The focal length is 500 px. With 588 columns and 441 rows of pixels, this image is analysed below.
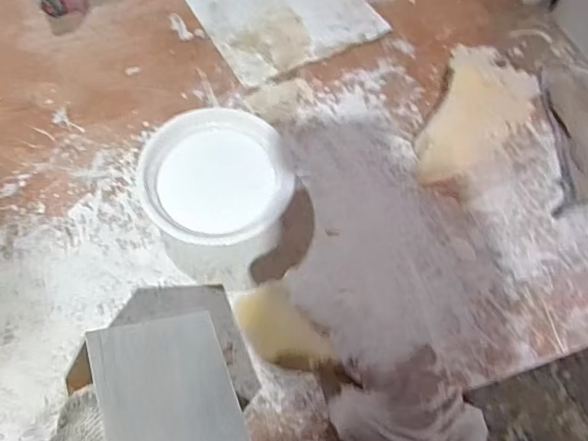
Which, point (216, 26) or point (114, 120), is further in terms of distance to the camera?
point (216, 26)

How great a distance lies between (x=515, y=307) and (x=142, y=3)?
0.637 metres

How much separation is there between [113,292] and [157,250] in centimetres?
6.7

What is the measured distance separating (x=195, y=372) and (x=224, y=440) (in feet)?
0.172

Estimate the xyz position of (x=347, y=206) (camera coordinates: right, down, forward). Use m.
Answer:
(0.059, -0.019, 0.601)

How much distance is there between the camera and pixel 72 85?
2.109 feet

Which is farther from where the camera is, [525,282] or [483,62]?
[483,62]

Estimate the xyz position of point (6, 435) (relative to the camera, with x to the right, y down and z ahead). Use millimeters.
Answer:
(-284, 211, 470)

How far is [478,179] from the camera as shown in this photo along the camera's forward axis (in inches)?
24.68

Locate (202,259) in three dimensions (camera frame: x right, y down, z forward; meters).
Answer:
(-0.106, 0.043, 0.561)

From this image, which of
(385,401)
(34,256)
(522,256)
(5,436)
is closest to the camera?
(385,401)

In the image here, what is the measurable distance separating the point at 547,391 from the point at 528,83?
79.8 centimetres

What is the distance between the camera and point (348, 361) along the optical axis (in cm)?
33.6

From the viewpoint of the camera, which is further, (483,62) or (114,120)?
(483,62)

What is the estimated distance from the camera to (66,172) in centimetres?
58.8

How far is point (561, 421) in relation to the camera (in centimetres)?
120.7

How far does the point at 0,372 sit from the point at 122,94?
373mm

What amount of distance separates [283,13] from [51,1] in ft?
1.124

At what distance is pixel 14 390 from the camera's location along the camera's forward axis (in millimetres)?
486

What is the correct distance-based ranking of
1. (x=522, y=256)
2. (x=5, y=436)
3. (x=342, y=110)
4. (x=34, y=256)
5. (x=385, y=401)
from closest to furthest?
(x=385, y=401), (x=5, y=436), (x=34, y=256), (x=522, y=256), (x=342, y=110)

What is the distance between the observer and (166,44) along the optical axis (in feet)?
2.253

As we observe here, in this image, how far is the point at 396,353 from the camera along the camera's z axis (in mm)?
337

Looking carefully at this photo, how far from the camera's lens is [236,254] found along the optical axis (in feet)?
1.853
